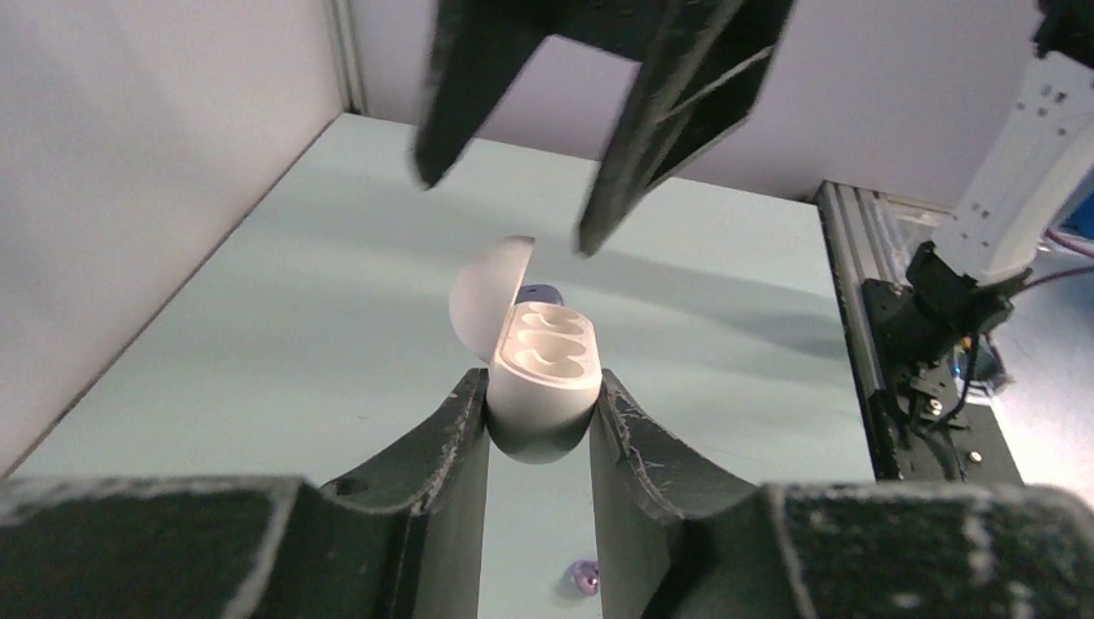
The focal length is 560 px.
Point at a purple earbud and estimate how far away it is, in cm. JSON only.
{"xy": [582, 570], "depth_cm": 42.2}
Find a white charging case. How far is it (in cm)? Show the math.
Location: (533, 338)
Endpoints: (494, 244), (566, 453)
Apparent span = √((566 − 494)² + (453 − 244)²) = 221 px
Actual span ≈ 4.9 cm
Depth = focal length × actual span / apparent span = 560 × 4.9 / 221 = 12.4 cm
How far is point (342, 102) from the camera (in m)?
0.835
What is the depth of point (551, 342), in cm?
12.3
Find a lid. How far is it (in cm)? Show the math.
Location: (492, 276)
Endpoints: (457, 279), (512, 301)
Apparent span = √((512 − 457)² + (301 − 279)²) = 59 px
Actual span ≈ 1.3 cm
Depth = focal length × actual span / apparent span = 560 × 1.3 / 59 = 12.3 cm
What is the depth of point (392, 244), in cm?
64.8
